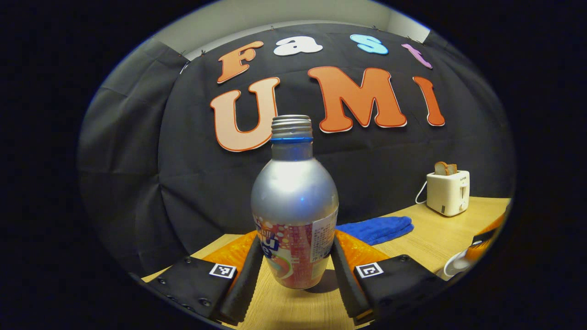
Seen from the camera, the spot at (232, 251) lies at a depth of 9.1 cm.
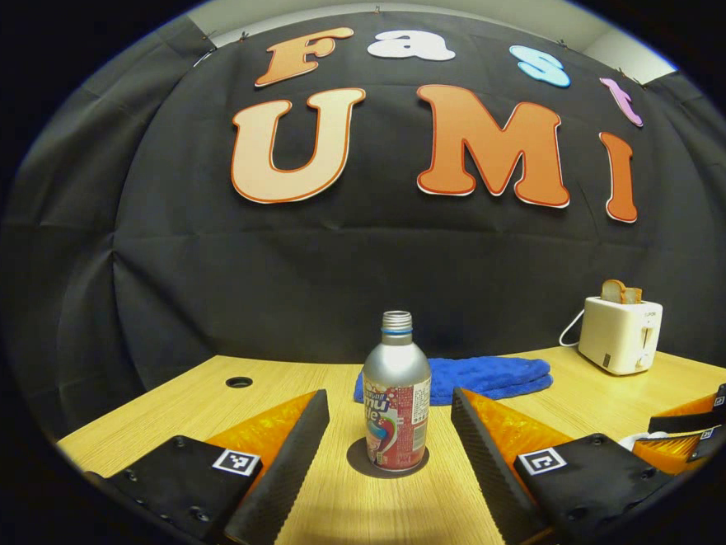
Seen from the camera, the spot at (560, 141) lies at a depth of 42.8 cm.
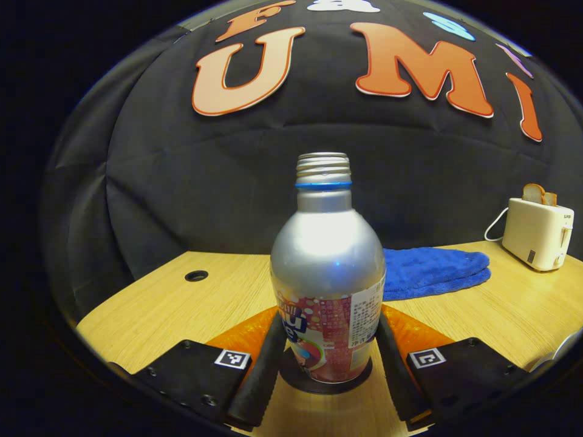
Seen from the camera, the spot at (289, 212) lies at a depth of 39.5 cm.
